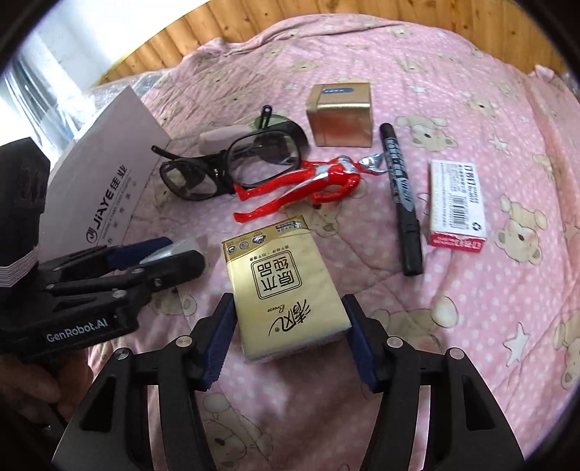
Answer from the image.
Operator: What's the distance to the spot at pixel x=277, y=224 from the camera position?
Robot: around 13.3 centimetres
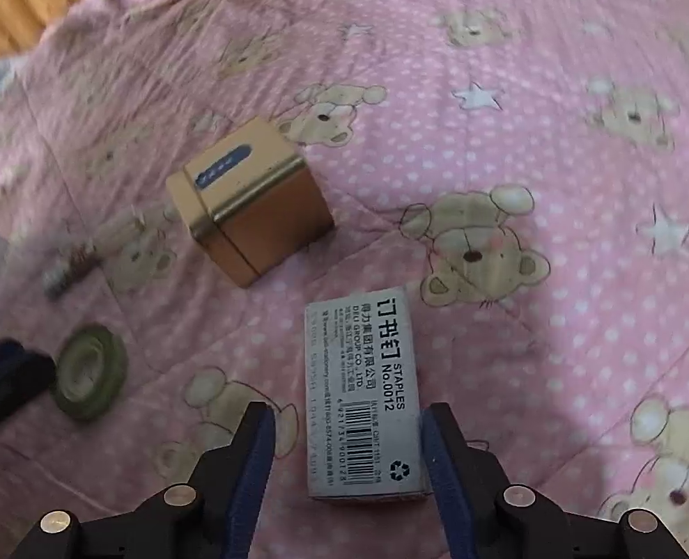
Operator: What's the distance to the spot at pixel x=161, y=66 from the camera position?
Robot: around 34.0 centimetres
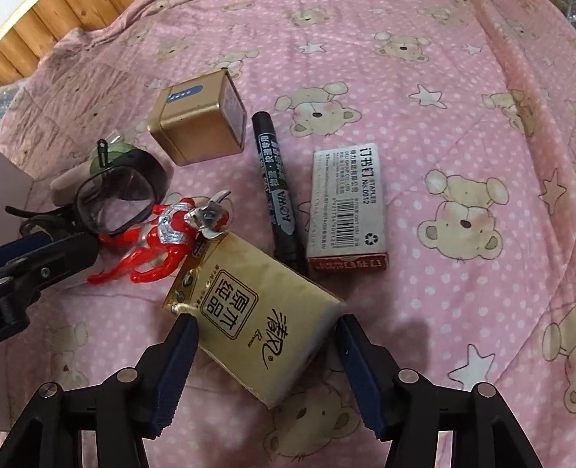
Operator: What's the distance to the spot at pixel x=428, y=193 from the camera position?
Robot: around 15.1 centimetres
